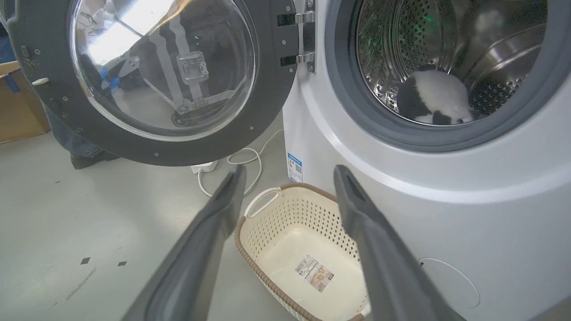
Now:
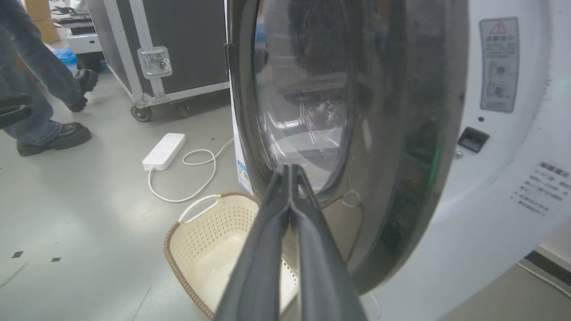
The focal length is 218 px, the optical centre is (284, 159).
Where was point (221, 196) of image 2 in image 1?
[281, 188]
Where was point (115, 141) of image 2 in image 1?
hidden
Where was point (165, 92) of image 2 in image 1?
[203, 96]
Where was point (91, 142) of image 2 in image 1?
hidden
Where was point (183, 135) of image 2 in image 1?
hidden
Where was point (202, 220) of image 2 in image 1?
[264, 214]
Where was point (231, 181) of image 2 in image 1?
[279, 176]
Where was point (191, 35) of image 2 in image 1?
hidden
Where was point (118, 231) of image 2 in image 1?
[177, 232]
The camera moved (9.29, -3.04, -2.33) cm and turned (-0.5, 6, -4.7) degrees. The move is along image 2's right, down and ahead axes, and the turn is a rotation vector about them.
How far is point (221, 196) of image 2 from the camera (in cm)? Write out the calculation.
In image 1: (281, 188)
Lens distortion: small
With the camera's turn undone = (281, 188) rotated by (0.5, -6, 4.7) degrees = (256, 185)
Shift in x = 256 - 221 = 35 px
Pixels from centre = 256 - 284 = -28 px
Depth = (focal length · move right - pixels from centre · move ahead) / shift = (218 · 9.29 - (-28) · (-2.33)) / 35 = (2025.22 - 65.24) / 35 = 1959.98 / 35 = 56.0 cm
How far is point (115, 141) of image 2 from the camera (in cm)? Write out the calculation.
In image 1: hidden, so can't triangulate
Depth by eye ≈ 101.2 cm
